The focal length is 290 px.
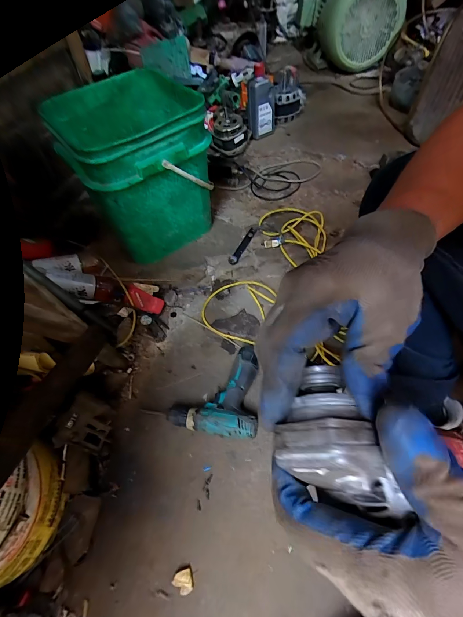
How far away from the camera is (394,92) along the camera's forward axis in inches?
35.92

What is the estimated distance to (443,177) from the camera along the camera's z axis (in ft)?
0.73

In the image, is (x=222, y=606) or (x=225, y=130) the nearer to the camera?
(x=222, y=606)

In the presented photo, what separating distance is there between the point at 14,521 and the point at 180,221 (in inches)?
24.54

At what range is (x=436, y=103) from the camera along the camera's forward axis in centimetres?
77.6

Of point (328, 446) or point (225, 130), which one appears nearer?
point (328, 446)

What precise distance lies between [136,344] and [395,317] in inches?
25.05

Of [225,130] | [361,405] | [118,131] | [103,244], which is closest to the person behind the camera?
[361,405]

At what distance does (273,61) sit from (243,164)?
314 millimetres

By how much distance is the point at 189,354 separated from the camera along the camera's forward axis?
710 mm

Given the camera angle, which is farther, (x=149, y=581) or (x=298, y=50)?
(x=298, y=50)

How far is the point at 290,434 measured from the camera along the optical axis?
0.502ft

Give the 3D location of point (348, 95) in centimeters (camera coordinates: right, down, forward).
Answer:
(38.6, -70.4, 96.2)

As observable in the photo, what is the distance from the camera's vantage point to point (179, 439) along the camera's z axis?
23.92 inches

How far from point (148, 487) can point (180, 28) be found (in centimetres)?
98.1

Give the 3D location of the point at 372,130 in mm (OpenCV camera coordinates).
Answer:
(445, -564, 921)

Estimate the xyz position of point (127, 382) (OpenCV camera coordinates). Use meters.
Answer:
(-0.237, 0.169, 0.664)

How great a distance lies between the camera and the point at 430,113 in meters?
0.80

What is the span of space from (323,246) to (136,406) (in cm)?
61.6

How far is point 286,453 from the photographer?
0.495 feet

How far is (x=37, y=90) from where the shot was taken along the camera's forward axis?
0.65m

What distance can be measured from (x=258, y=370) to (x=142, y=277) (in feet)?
1.25

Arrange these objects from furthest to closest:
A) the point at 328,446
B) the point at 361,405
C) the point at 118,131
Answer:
the point at 118,131, the point at 361,405, the point at 328,446
